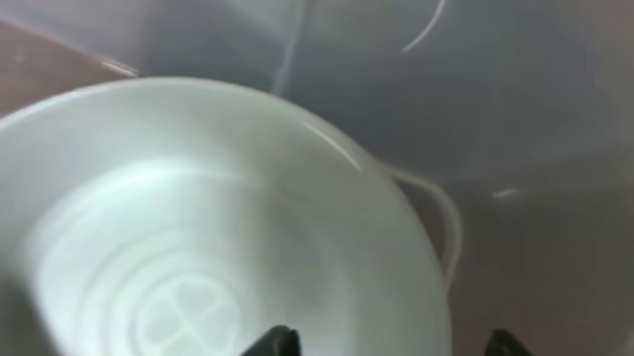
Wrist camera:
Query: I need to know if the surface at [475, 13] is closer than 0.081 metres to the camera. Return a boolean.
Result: False
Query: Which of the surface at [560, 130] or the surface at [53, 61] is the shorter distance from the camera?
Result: surface at [53, 61]
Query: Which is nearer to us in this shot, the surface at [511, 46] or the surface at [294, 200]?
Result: surface at [294, 200]
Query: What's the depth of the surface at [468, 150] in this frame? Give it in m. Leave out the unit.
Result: 0.19
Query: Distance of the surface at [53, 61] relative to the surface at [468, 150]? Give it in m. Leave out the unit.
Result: 0.14
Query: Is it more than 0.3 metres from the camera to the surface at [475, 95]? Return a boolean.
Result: False
